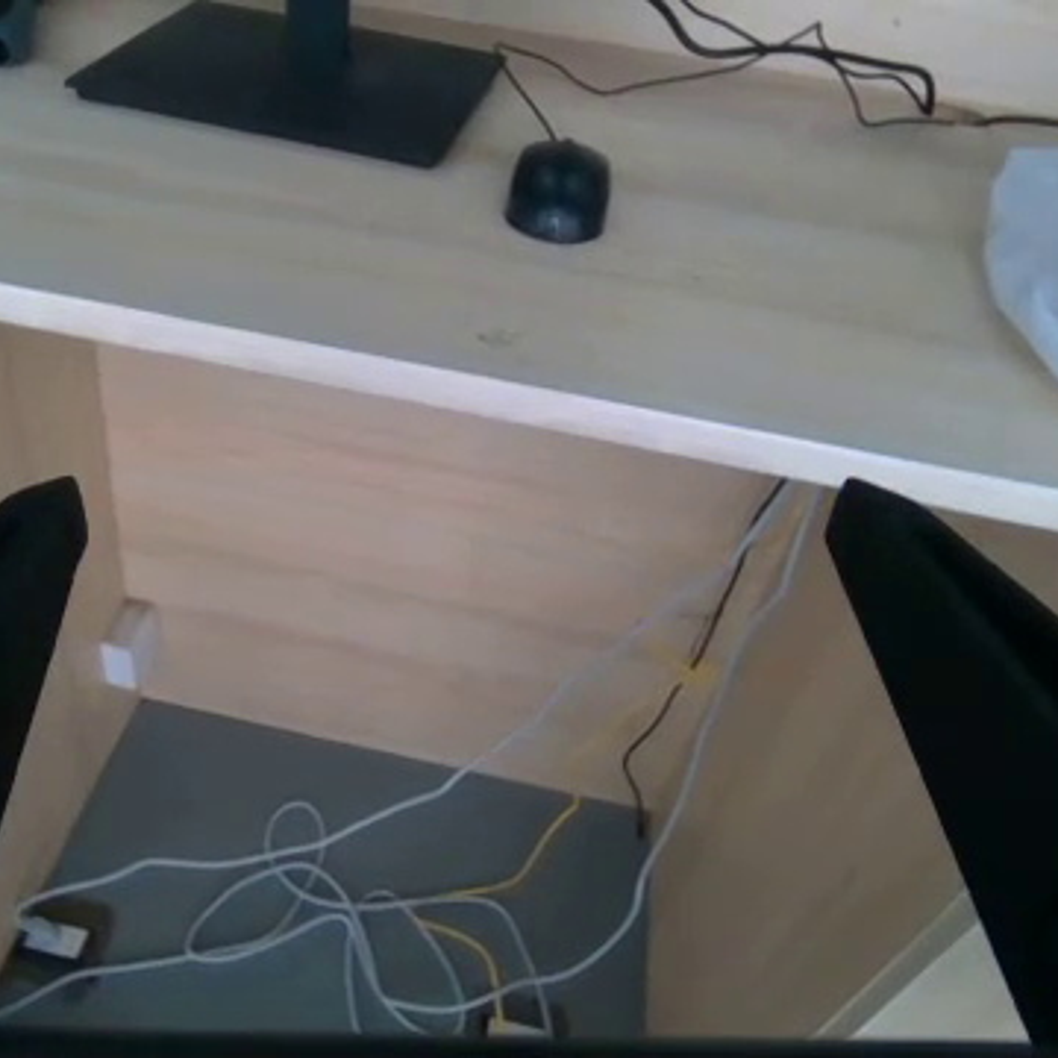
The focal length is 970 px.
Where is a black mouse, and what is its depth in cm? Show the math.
Position in the image: (559, 177)
Edges: (512, 181), (607, 200)
Size in the image = √((607 − 512)² + (200 − 181)²) = 97 px
Actual size ≈ 4.7 cm
Depth = focal length × actual size ÷ size in the image = 970 × 4.7 ÷ 97 = 47.0 cm
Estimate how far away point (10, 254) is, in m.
0.402
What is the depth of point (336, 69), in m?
0.573
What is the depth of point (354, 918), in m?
1.134
